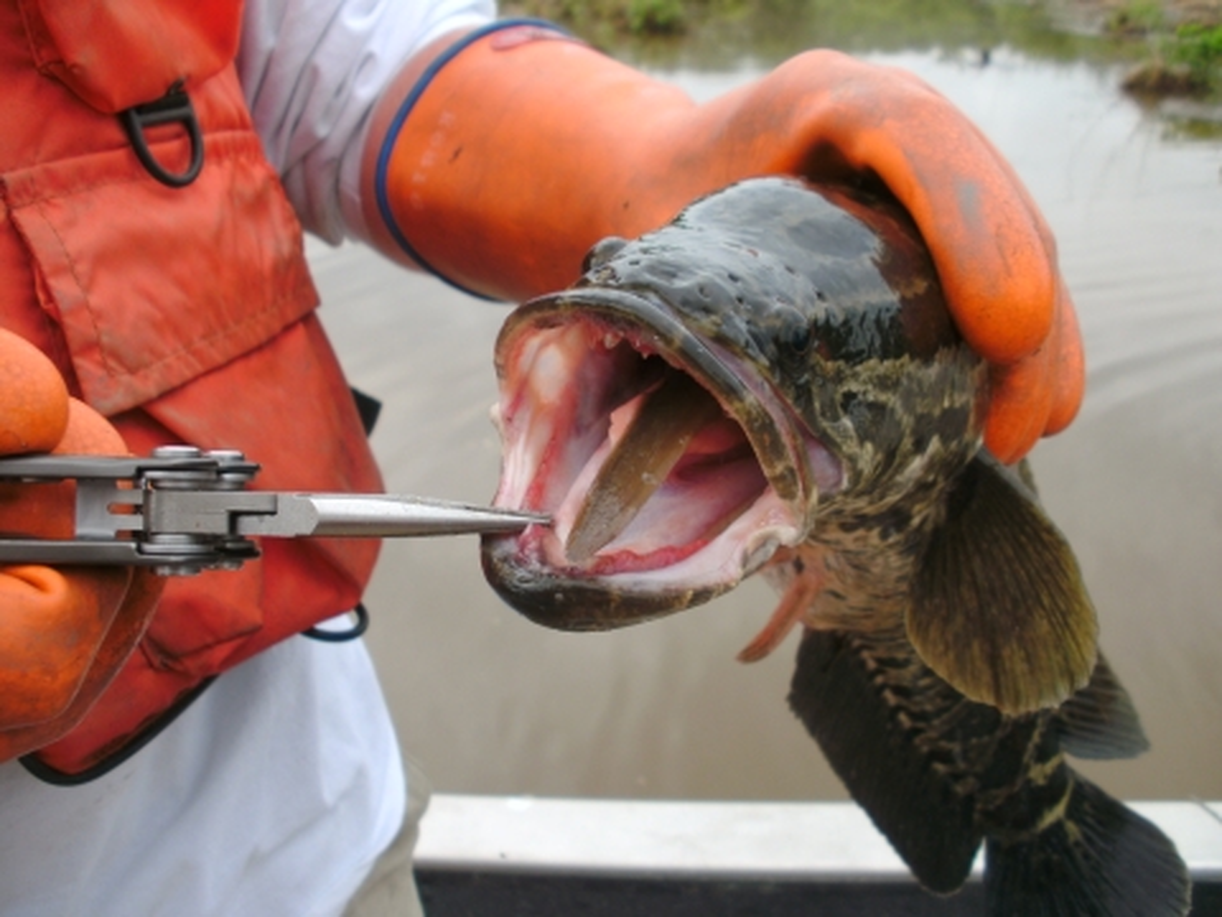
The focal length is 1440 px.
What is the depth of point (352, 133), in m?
0.485
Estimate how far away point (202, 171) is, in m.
0.408
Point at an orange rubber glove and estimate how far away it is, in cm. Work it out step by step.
Location: (655, 151)
Edge pixels: (375, 115), (1052, 258)
Size in pixels = √((1052 - 375)² + (258 - 115)²) = 692 px
Actual size ≈ 22.0 cm
Depth = focal length × actual size / size in pixels = 1440 × 22.0 / 692 = 45.8 cm
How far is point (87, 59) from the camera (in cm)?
36.4
